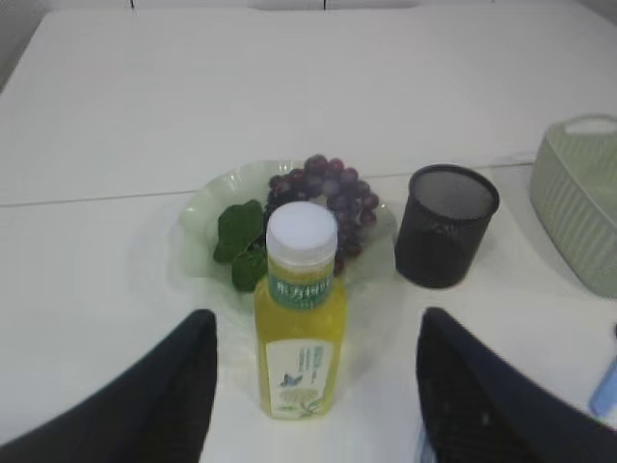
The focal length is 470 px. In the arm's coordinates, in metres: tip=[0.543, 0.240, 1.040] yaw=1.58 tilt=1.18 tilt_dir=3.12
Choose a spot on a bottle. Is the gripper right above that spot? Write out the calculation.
Bottle: pixel (301, 313)
Spot straight below the gripper: below the picture
Gap right in the picture ≈ 0.002 m
Gap up in the picture ≈ 0.104 m
Picture right, in the arm's axes = (cos(yaw), sin(yaw)) = (cos(1.58), sin(1.58)) = (-0.009, 1.000)
Picture up, in the arm's axes = (-sin(yaw), cos(yaw)) = (-1.000, -0.009)
Move = gap right × picture right + gap up × picture up = 0.002 × (-0.009, 1.000) + 0.104 × (-1.000, -0.009) = (-0.104, 0.001) m
Goal = tip + move = (0.543, 0.240) + (-0.104, 0.001) = (0.439, 0.241) m
Distance to move = √((-0.104)² + 0.001²) = 0.104 m
Lined up (within 0.02 m)? 0.104 ≥ 0.02, so no
